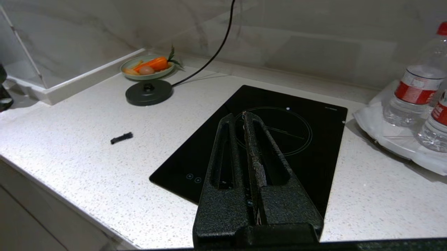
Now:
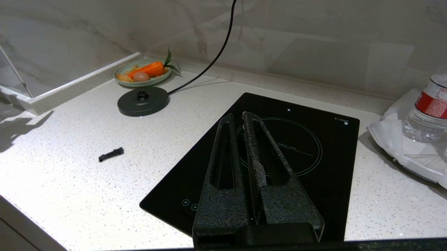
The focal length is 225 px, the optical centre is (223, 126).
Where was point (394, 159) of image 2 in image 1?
[375, 141]
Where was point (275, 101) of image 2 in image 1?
[271, 93]
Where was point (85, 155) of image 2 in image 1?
[98, 138]
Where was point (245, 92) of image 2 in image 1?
[243, 85]
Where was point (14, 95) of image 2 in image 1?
[30, 87]
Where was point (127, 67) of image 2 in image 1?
[133, 62]
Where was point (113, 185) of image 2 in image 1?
[125, 163]
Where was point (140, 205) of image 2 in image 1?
[149, 179]
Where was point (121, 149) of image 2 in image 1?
[130, 133]
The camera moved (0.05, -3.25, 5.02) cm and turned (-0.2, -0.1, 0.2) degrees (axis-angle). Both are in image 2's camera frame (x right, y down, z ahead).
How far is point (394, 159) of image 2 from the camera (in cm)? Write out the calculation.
Match in image 1: (375, 141)
Lens distortion: small
With the camera's turn undone = (375, 141) rotated by (0.2, 0.1, -0.2) degrees = (376, 140)
Shift in y = 140 - 159 = -19 px
Pixels from centre = 140 - 126 = 14 px
Depth = (focal length * move down - pixels from centre * move ahead) / shift = (225 * (-3.25) - 14 * 5.02) / (-19) = (-731.25 - 70.28) / (-19) = -801.53 / (-19) = 42.2 cm
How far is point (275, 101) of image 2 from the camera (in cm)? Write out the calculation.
Match in image 1: (271, 93)
Lens distortion: small
With the camera's turn undone = (271, 93) rotated by (0.2, 0.1, -0.2) degrees = (271, 92)
Shift in y = 92 - 101 = -9 px, too small to triangulate
Depth by eye ≈ 59.9 cm
